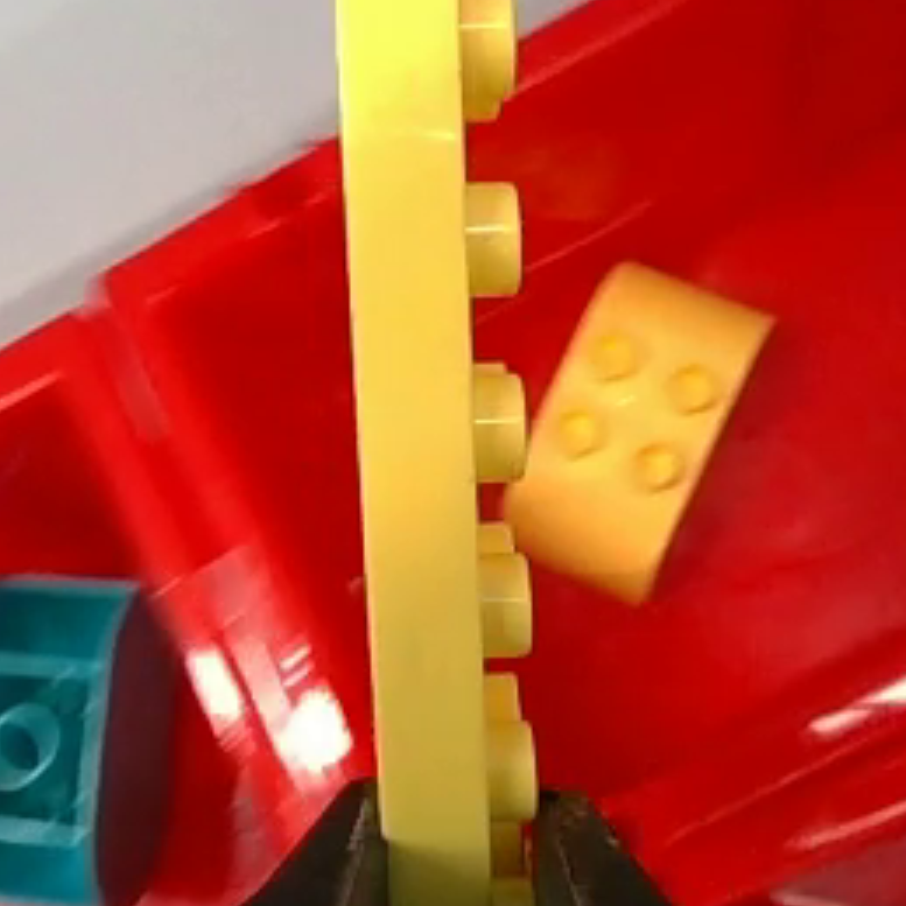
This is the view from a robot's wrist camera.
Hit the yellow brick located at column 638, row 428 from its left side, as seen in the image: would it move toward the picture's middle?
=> no
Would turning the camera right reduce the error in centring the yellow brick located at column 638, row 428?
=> yes
